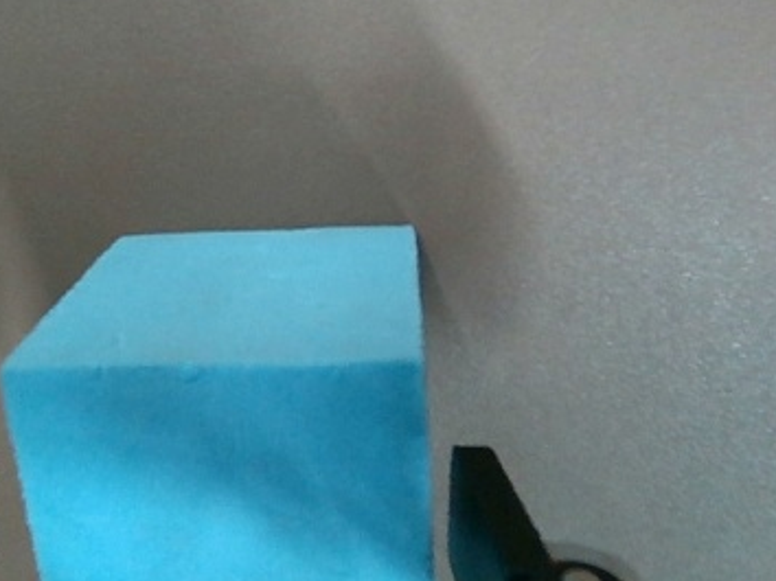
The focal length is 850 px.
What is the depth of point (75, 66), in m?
0.169
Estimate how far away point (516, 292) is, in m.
0.168
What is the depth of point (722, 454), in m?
0.171
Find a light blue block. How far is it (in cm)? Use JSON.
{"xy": [215, 400], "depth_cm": 11.8}
